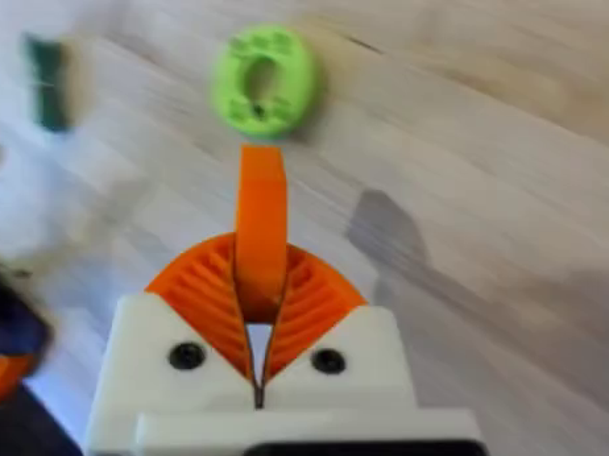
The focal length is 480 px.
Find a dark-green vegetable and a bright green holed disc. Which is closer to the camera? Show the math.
Dark-green vegetable: at (48, 81), depth ≈ 49.8 cm
Bright green holed disc: at (268, 79), depth ≈ 40.0 cm
Depths: 40.0 < 49.8
Closer: bright green holed disc
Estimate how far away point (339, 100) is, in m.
0.38
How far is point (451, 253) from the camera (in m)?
0.33
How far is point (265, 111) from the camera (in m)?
0.39
